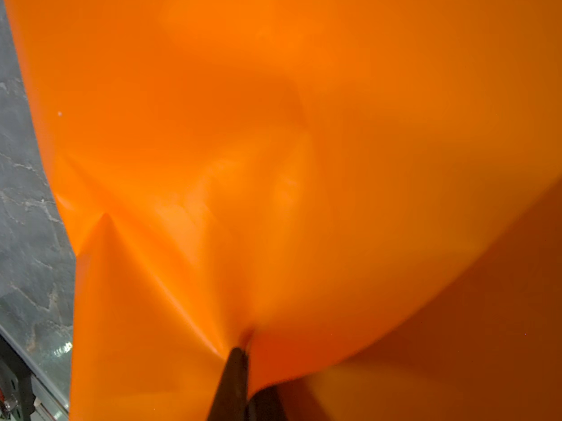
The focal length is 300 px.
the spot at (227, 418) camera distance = 66 millimeters.
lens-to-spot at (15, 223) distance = 180 millimeters.
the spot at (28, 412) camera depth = 257 millimeters.
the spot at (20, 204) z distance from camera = 170 millimeters.
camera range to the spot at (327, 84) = 62 millimeters.
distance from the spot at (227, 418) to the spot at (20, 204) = 188 millimeters.
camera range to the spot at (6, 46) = 133 millimeters.
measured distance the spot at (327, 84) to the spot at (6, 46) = 174 millimeters.
